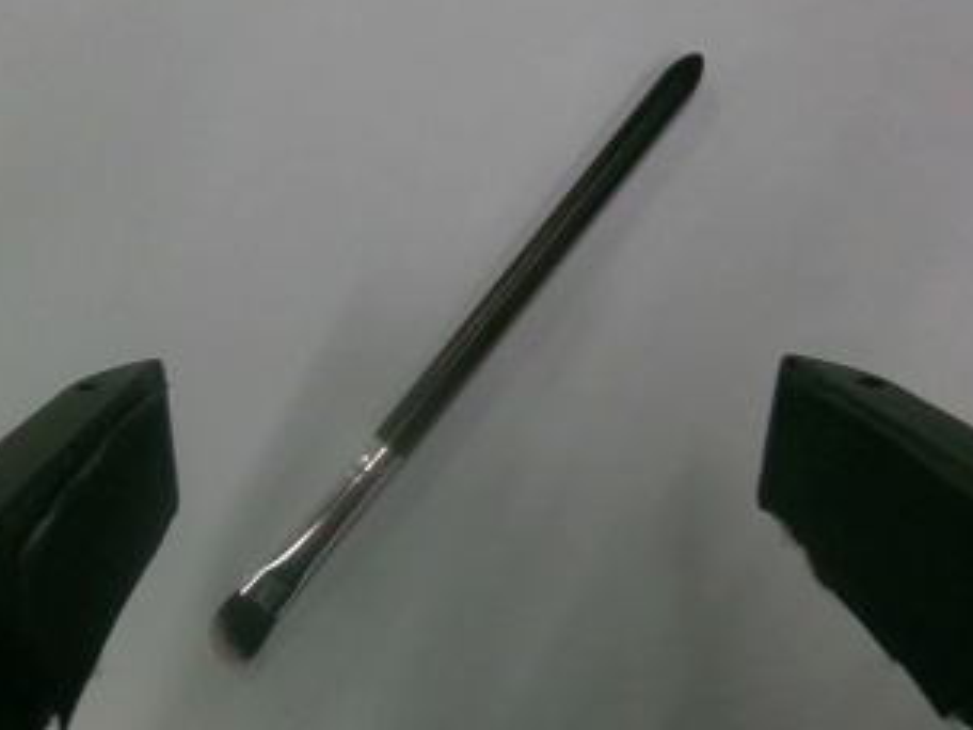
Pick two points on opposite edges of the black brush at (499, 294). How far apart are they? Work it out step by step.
True span ≈ 15.2 cm
Opposite edges: (228, 642), (688, 54)
Apparent span = √((688 − 228)² + (642 − 54)²) = 747 px
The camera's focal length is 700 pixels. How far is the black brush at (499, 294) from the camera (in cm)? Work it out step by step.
Depth = focal length × true span / apparent span = 700 × 15.2 / 747 = 14.2 cm
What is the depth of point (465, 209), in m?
0.146
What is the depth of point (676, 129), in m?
0.146
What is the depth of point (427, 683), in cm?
14.0
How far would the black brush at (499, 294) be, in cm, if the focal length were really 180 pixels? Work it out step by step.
Depth = focal length × true span / apparent span = 180 × 15.2 / 747 = 3.7 cm
